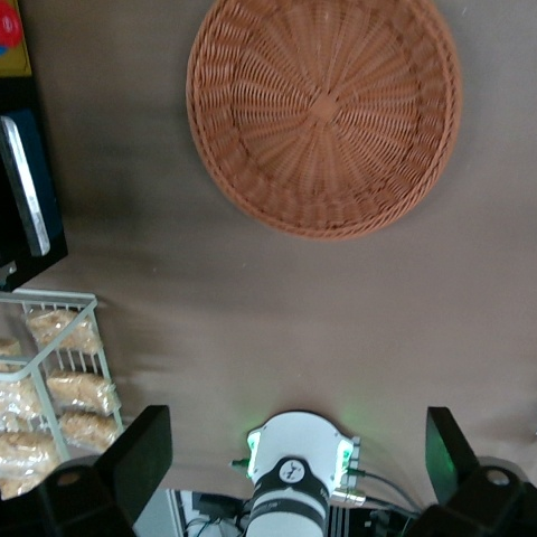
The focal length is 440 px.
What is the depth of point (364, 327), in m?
0.658
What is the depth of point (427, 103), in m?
0.477
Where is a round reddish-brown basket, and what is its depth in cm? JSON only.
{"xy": [324, 101], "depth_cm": 50.0}
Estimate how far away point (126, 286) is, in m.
0.654
